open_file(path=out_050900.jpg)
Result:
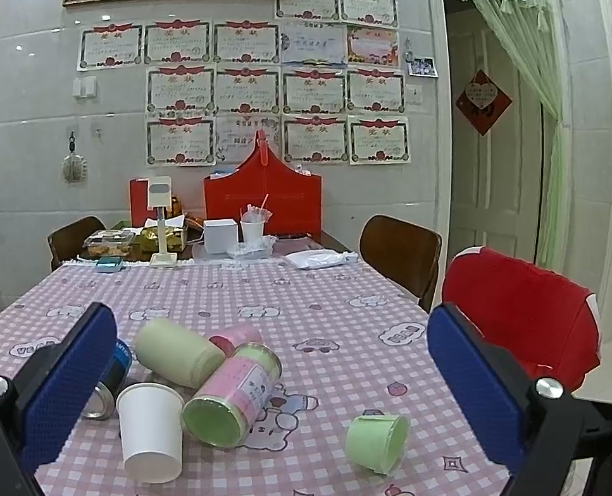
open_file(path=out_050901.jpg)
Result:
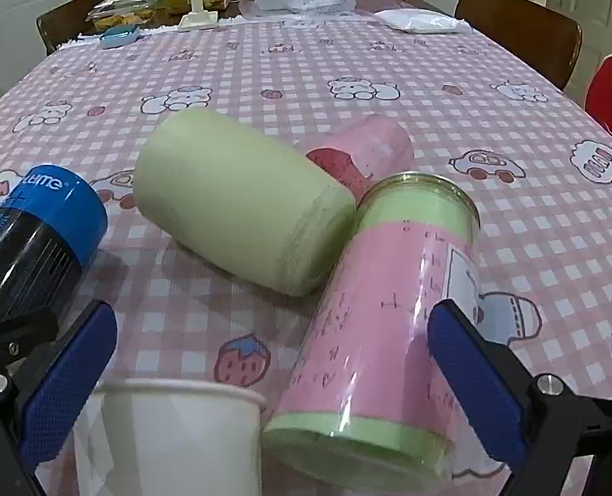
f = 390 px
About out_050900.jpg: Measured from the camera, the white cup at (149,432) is 31.2 cm away.
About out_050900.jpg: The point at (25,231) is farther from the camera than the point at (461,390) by 127.1 cm.
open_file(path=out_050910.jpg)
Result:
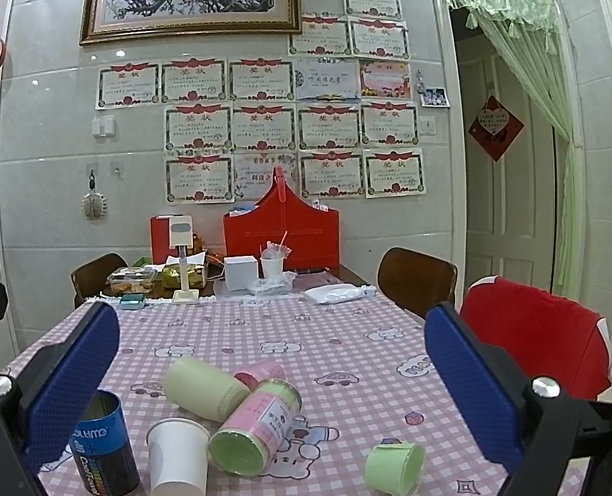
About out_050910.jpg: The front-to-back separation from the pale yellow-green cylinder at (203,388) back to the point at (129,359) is 18.7 cm.
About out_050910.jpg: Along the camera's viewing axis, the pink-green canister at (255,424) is 39.8 cm out.
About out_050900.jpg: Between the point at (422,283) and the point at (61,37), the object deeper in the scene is the point at (61,37).
